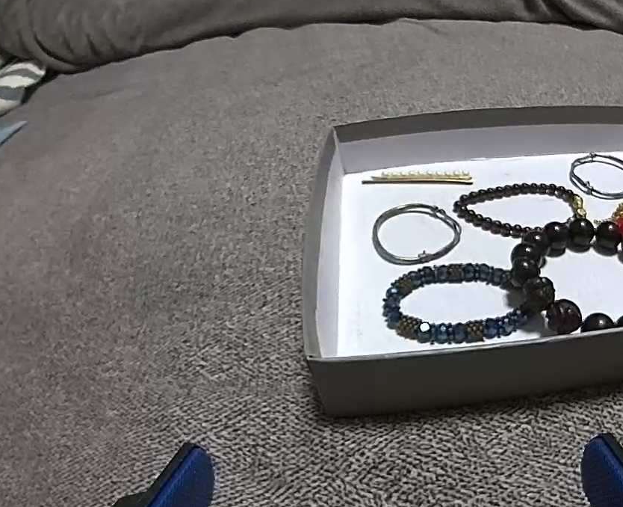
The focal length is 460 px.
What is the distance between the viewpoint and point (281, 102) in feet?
1.399

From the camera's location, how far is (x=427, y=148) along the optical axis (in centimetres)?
28.9

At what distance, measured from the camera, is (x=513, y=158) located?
0.283 m

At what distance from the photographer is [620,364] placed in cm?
13.3

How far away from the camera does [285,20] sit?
0.688 m

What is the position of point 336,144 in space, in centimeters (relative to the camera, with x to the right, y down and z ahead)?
(1.5, -7.1, 29.5)

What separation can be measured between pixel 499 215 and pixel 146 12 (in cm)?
80.9

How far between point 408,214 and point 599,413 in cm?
15.1

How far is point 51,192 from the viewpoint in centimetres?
39.1

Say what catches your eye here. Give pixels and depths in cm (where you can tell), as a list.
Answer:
- striped pillow (2, 88)
- grey blanket (115, 300): 24.6 cm

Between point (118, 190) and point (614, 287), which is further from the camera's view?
point (118, 190)

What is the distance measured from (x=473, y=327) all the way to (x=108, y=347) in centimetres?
17.8

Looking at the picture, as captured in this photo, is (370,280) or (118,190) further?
(118,190)

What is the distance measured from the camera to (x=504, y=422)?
14.4 centimetres

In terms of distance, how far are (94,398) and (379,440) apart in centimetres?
13.4

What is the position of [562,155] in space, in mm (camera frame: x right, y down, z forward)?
(166, -71, 275)

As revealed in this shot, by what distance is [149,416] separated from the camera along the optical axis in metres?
0.179

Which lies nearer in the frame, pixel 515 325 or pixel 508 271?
pixel 515 325
